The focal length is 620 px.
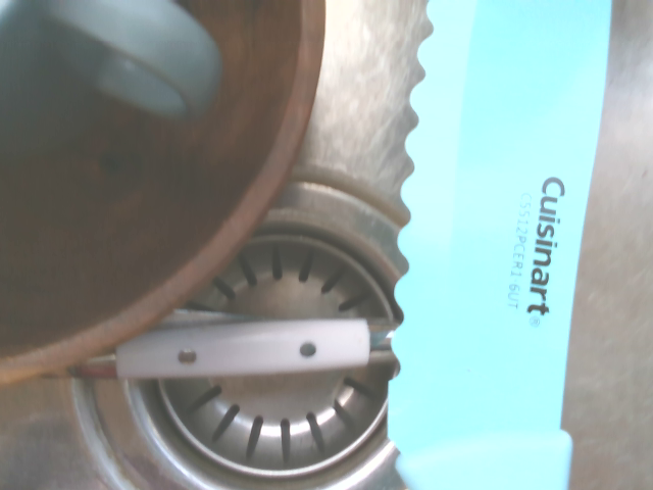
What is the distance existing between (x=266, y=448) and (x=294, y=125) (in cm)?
11.1

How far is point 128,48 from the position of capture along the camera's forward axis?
102 millimetres

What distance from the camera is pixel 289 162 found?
14.1 centimetres

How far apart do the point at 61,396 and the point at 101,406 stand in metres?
0.012

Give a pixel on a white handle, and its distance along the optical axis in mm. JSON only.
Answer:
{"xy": [246, 348], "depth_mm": 179}

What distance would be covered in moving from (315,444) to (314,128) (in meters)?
0.101

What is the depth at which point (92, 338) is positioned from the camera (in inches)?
5.32

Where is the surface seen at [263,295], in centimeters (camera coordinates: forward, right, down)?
(19.9, -2.1, 1.8)

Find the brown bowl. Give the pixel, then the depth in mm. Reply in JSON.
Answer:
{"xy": [154, 235], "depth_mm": 180}

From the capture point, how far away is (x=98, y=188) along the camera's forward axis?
18.6 centimetres

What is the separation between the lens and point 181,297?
0.450 ft

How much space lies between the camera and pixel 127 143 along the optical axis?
18.6 cm

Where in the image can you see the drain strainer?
[277, 434]

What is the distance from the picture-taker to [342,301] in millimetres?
200

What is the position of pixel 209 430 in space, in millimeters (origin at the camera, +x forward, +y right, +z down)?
(199, -38, 61)

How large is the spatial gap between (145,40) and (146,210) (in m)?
0.088

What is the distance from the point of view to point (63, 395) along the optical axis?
18.7 centimetres
